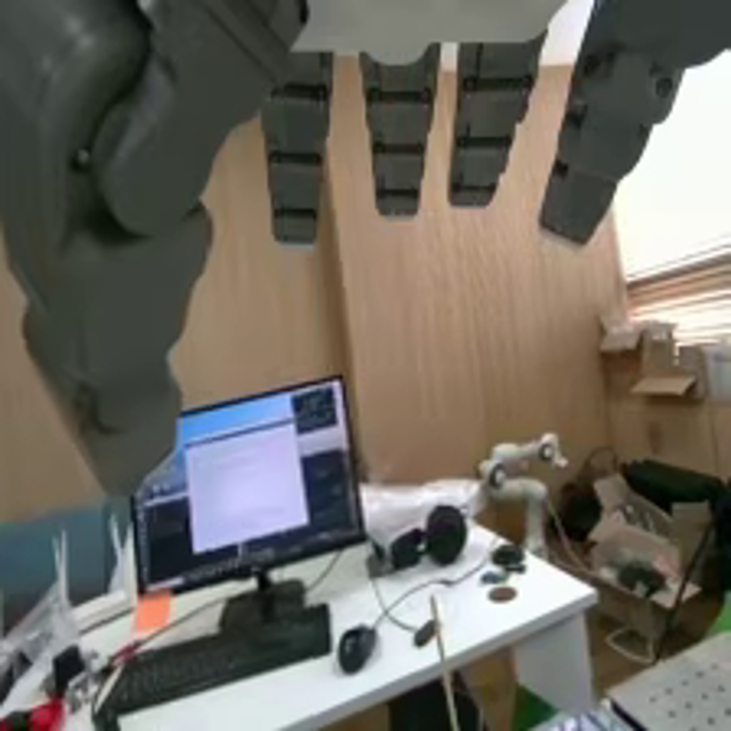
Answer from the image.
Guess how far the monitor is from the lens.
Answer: About 1085 millimeters.
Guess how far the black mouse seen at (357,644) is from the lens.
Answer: About 819 millimeters.
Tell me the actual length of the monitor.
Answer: About 536 millimeters.
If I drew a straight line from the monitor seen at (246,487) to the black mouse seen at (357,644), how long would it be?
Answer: About 417 millimeters.
